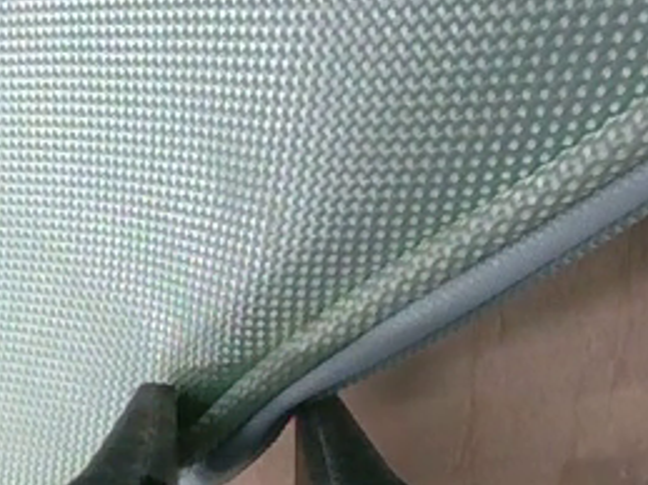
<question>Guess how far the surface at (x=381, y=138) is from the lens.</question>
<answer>Maybe 4.9 inches.</answer>
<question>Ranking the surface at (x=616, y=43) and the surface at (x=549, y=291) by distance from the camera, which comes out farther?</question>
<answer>The farther one is the surface at (x=549, y=291).</answer>
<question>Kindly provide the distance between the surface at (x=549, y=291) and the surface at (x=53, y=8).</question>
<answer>Looks like 4.3 inches.</answer>
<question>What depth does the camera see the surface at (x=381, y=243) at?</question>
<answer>It's roughly 5.0 inches from the lens.</answer>
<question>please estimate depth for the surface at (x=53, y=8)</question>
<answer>Around 5.6 inches.</answer>
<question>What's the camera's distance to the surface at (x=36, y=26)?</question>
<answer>Maybe 5.7 inches.</answer>
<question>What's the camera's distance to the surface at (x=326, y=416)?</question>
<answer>Its depth is about 5.0 inches.</answer>
